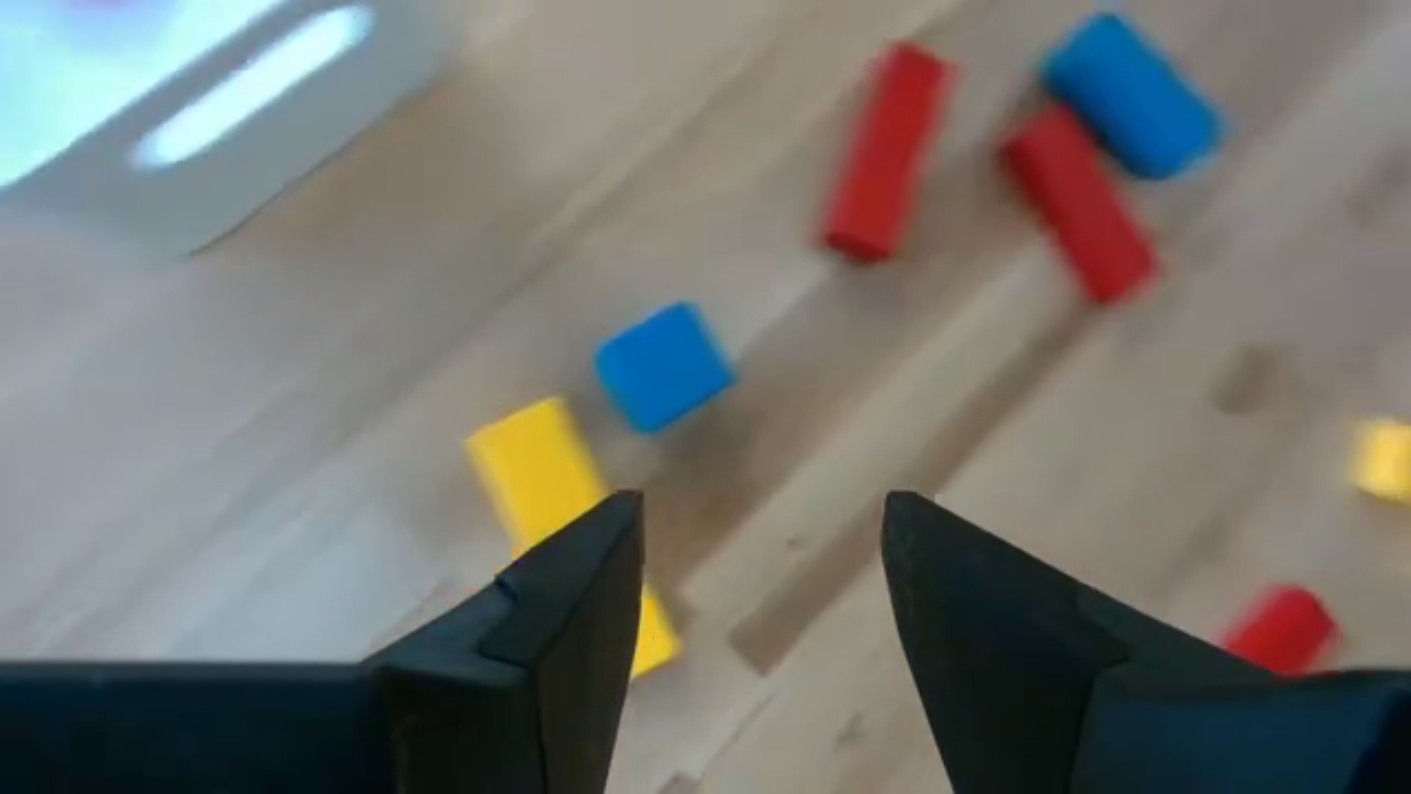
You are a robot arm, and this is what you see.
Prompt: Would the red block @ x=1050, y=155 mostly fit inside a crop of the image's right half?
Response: yes

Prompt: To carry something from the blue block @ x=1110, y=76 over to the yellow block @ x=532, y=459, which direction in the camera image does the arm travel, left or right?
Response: left

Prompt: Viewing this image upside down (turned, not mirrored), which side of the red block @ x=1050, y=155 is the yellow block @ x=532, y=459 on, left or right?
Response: right

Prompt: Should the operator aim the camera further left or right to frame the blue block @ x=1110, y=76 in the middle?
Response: right

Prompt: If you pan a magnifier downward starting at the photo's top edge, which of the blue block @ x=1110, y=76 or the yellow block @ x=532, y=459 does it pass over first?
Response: the blue block

